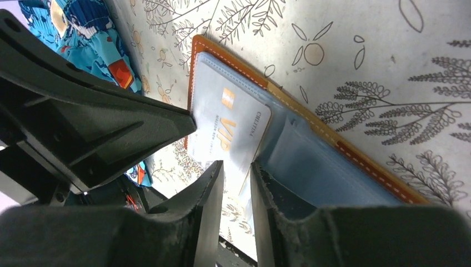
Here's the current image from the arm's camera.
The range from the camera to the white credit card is 14.3 centimeters.
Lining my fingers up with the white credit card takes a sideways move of 0.3 centimeters to the left.
